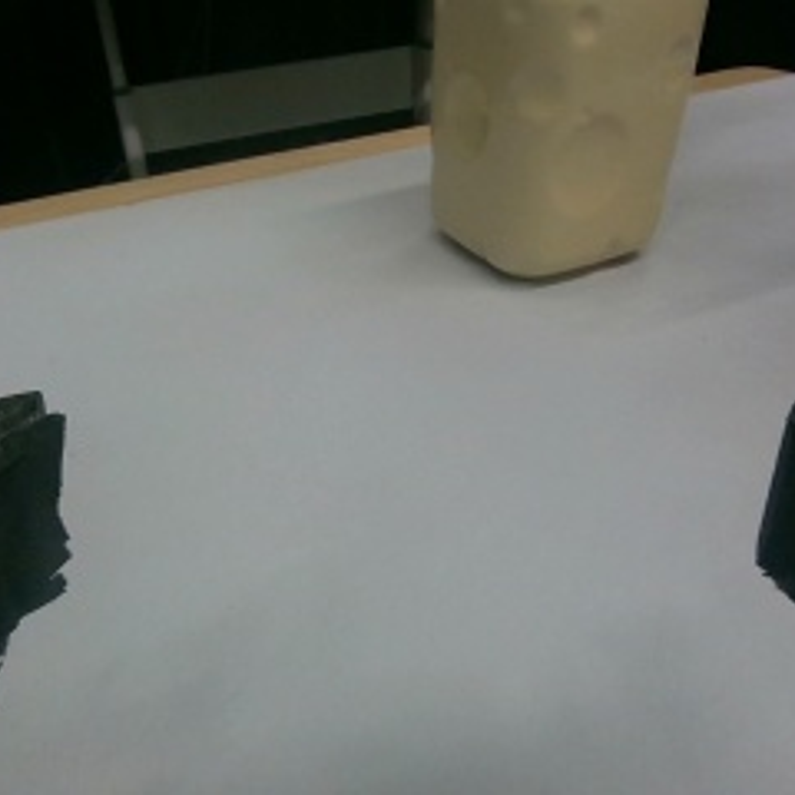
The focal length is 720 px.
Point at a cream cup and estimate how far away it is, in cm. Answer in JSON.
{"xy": [561, 127], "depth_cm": 26.1}
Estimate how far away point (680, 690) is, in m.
0.157
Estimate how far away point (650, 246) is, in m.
0.330
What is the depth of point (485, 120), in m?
0.278
